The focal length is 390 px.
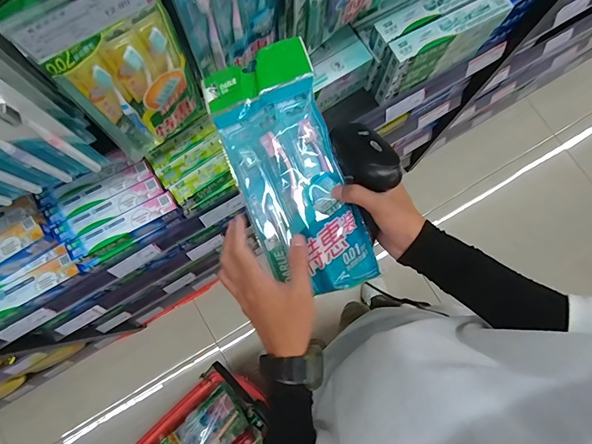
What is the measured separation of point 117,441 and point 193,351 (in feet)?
1.59

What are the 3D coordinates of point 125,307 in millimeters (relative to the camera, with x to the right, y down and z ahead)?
(-478, 241, 1086)

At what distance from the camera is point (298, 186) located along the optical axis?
0.43 meters

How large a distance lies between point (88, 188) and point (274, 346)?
0.45m

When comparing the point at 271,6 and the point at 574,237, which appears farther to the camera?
the point at 574,237

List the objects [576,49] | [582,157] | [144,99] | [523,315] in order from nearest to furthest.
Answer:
[523,315] < [144,99] < [576,49] < [582,157]

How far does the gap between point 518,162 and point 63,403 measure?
204.0 cm

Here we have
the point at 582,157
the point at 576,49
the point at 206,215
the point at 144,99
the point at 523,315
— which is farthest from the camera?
the point at 582,157

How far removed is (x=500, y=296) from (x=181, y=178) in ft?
1.62

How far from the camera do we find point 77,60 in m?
0.37

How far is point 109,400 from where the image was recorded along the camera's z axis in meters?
1.50

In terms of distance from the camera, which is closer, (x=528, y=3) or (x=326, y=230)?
(x=326, y=230)

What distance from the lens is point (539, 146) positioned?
1.61 meters

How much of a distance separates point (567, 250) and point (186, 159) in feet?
5.55

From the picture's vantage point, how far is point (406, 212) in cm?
41.4

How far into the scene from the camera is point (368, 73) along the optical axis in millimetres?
725

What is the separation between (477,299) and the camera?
1.406 ft

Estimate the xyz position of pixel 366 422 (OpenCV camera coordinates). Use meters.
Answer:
(0.057, 0.163, 0.313)

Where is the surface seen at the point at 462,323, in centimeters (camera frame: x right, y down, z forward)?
(19.4, 11.9, 44.9)

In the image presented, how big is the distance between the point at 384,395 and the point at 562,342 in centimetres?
15.5

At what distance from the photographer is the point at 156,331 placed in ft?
4.85

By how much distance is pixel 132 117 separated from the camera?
48.9cm
